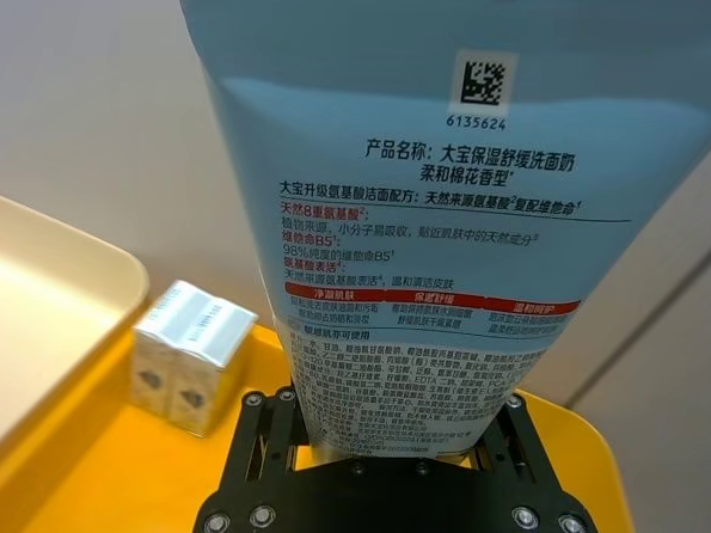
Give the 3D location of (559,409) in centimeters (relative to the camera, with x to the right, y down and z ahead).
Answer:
(16.4, 11.5, 37.7)

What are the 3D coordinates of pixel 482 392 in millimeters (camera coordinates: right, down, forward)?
(28, 28, 103)

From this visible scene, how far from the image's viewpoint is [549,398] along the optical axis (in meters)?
0.378

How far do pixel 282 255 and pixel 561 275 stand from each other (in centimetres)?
4.6

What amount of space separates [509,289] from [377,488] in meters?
0.065

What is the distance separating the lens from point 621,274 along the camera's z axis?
302 mm

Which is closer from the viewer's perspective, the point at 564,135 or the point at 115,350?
the point at 564,135

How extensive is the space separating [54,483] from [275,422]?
284mm

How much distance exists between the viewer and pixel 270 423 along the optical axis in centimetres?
14.3

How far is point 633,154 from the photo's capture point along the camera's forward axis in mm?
63

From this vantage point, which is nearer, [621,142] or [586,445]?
[621,142]

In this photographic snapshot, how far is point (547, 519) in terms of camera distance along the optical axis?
0.359 feet

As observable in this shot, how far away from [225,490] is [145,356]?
0.872ft

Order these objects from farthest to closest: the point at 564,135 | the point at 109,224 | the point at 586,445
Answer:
the point at 109,224
the point at 586,445
the point at 564,135

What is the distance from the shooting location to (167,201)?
0.379 metres

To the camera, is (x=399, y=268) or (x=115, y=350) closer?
(x=399, y=268)

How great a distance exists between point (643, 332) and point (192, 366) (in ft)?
1.038

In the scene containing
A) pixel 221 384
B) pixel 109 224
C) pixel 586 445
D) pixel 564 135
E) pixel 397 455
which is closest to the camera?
pixel 564 135

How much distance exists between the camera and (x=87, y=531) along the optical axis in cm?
32.2

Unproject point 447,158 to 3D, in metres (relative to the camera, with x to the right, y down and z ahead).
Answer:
(0.012, -0.014, 0.063)

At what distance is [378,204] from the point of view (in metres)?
0.069

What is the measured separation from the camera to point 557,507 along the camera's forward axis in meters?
0.113
